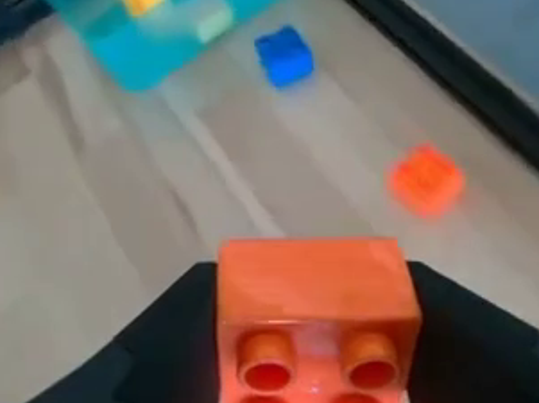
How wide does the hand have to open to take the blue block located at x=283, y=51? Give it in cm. ~3.6 centimetres.
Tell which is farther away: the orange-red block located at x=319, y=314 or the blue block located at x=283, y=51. The blue block.
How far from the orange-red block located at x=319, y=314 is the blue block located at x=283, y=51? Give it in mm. ~350 millimetres.
